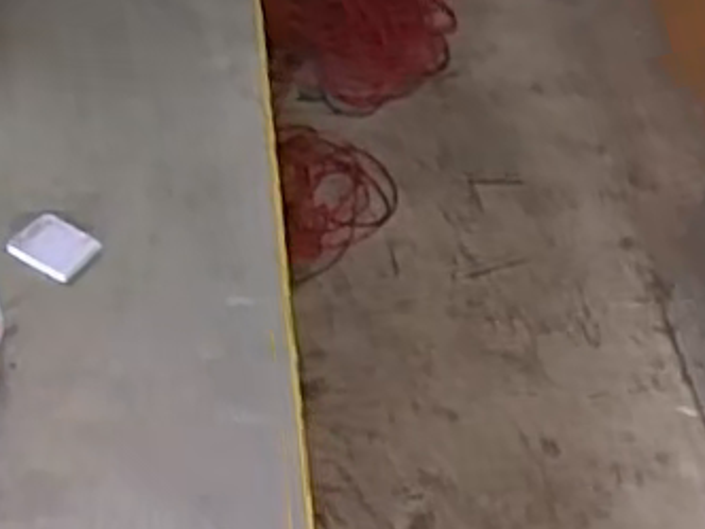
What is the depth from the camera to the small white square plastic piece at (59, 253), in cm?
62.6
